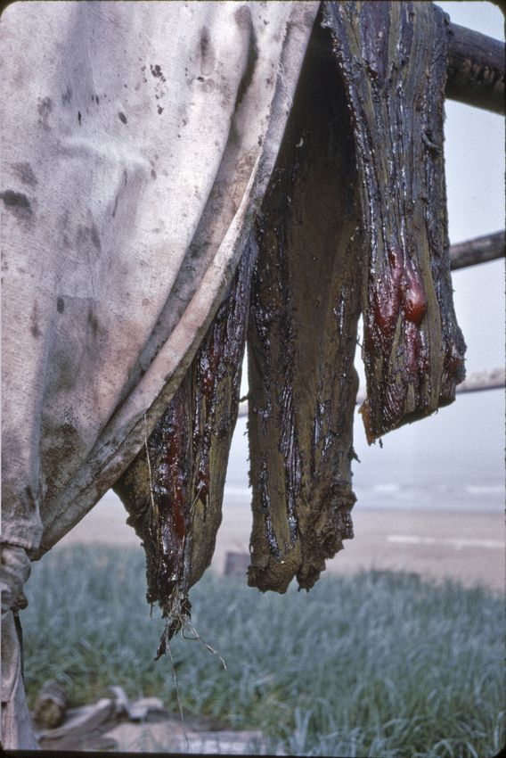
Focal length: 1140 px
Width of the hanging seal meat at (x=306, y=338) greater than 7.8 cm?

yes

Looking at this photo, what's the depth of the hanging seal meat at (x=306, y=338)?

approximately 119.0 cm

